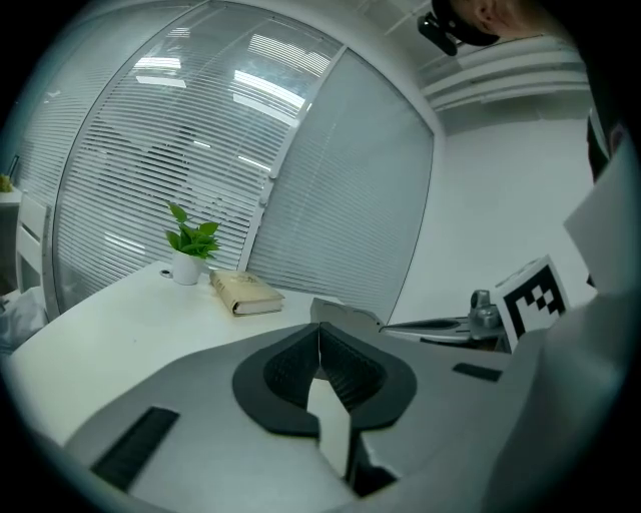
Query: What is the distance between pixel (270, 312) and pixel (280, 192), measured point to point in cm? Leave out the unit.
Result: 44.7
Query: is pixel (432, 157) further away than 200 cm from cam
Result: no
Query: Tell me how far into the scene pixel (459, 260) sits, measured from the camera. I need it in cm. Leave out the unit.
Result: 85.3
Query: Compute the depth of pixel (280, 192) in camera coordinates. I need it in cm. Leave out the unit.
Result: 57.3
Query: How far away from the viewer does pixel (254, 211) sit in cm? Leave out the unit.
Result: 52.7
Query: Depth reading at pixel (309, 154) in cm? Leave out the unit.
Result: 59.2
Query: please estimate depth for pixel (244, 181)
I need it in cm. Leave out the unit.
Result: 49.9
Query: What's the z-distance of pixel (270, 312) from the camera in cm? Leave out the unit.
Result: 40.8
